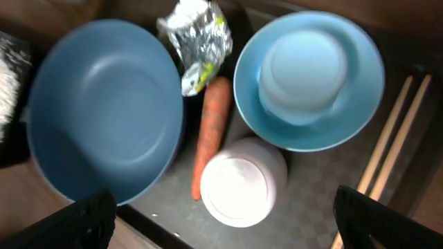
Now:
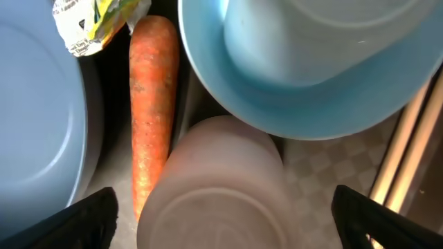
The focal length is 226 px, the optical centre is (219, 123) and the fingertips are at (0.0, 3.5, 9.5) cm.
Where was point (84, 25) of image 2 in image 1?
[193, 85]
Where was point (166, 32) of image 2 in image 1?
[226, 86]
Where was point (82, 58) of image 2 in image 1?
[184, 97]
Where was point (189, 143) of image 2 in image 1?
[230, 145]
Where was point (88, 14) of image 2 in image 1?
[196, 80]
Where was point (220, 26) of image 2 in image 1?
[256, 84]
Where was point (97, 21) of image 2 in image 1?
[199, 83]
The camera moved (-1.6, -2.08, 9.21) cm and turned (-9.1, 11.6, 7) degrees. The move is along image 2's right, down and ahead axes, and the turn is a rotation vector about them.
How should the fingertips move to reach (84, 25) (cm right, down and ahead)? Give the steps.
Match in image 1: (193, 85)
Lens distortion: small
With the camera's turn undone = (193, 85) rotated by (9.1, -11.6, -7) degrees = (135, 51)
Shift in x = 135 - 84 = 51 px
Pixels from centre = 135 - 219 = -84 px
Depth = (focal length · move right - pixels from centre · move ahead) / shift = (226 · (-1.6) - (-84) · 9.21) / 51 = (-361.6 - (-773.64)) / 51 = 412.04 / 51 = 8.1 cm
Right of the camera = (x - centre x) · depth / focal length = (84 - 219) · 8.1 / 226 = -4.8 cm
Down from the camera = (y - centre y) · depth / focal length = (25 - 123) · 8.1 / 226 = -3.5 cm
Offset = (right, down, depth) - fingertips = (-4.8, -3.5, 8.1) - (0.0, 3.5, 9.5) = (-4.8, -7.0, -1.4) cm
Between the fingers? no
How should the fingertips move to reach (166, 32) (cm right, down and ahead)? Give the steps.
Match in image 1: (226, 86)
Lens distortion: small
With the camera's turn undone = (226, 86) rotated by (9.1, -11.6, -7) degrees = (172, 49)
Shift in y = 49 - 32 = 17 px
Pixels from centre = 49 - 123 = -74 px
Depth = (focal length · move down - pixels from centre · move ahead) / shift = (226 · (-2.08) - (-74) · 9.21) / 17 = (-470.08 - (-681.54)) / 17 = 211.46 / 17 = 12.4 cm
Right of the camera = (x - centre x) · depth / focal length = (166 - 219) · 12.4 / 226 = -2.9 cm
Down from the camera = (y - centre y) · depth / focal length = (32 - 123) · 12.4 / 226 = -5.0 cm
Offset = (right, down, depth) - fingertips = (-2.9, -5.0, 12.4) - (0.0, 3.5, 9.5) = (-2.9, -8.5, 2.9) cm
Between the fingers? no
